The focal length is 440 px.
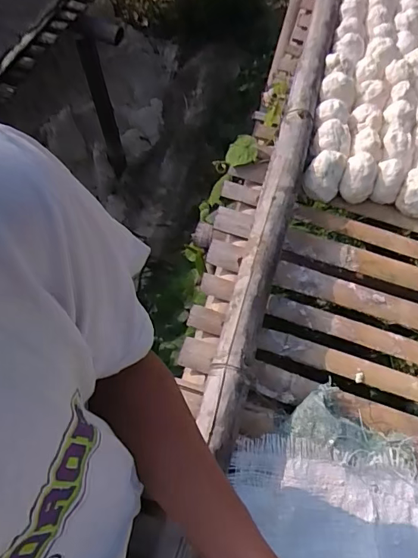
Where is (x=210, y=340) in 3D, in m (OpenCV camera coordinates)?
(0.002, 0.100, 0.724)

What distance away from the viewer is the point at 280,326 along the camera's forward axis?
2.420 ft

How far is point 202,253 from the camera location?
963 millimetres

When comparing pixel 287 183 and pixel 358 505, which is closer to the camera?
pixel 358 505

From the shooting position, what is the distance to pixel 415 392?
70.8 cm

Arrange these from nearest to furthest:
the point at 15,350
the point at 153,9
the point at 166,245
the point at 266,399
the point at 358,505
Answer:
the point at 15,350 < the point at 358,505 < the point at 266,399 < the point at 166,245 < the point at 153,9

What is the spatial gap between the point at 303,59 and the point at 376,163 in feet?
0.871

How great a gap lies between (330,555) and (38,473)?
1.613 ft

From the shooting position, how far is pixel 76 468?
278 millimetres

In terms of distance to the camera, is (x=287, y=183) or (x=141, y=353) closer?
(x=141, y=353)

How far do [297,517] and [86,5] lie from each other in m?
1.220

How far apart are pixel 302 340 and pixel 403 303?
19.8cm

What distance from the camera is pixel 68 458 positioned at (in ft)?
0.880

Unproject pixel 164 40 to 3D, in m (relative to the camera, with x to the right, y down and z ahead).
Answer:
(-0.190, -1.007, 1.875)

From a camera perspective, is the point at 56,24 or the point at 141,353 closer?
the point at 141,353

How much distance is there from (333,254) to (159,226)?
3.003 feet

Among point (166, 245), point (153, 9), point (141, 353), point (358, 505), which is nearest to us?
point (141, 353)

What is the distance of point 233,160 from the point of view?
864 mm

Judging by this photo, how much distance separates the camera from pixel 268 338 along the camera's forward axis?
2.374 feet

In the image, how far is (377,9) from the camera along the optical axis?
100.2cm

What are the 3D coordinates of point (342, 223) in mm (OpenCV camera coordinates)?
(252, -105, 835)

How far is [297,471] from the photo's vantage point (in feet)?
2.014

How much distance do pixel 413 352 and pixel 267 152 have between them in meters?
0.468
